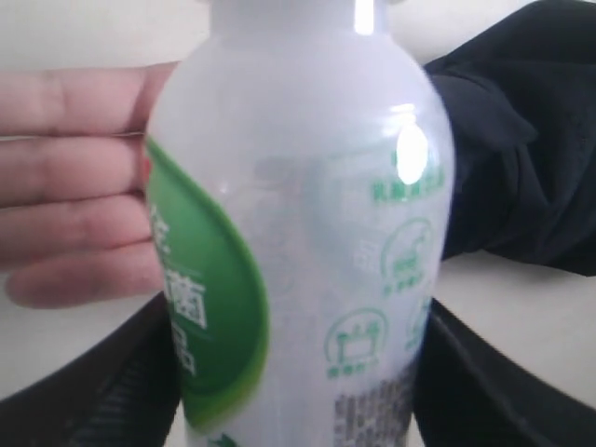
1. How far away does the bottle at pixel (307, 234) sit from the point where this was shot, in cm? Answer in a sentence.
The camera is separated from the bottle at pixel (307, 234) by 7.3 cm.
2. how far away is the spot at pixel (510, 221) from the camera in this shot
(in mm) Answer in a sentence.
The spot at pixel (510, 221) has a depth from the camera of 199 mm.
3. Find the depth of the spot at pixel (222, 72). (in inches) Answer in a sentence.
The distance from the camera to the spot at pixel (222, 72) is 3.0 in.
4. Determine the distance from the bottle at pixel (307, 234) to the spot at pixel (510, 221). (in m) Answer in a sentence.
The direct distance between the bottle at pixel (307, 234) and the spot at pixel (510, 221) works out to 0.156 m.
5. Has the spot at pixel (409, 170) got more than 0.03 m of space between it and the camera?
yep
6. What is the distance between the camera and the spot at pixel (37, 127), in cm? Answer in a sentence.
The spot at pixel (37, 127) has a depth from the camera of 14.3 cm.
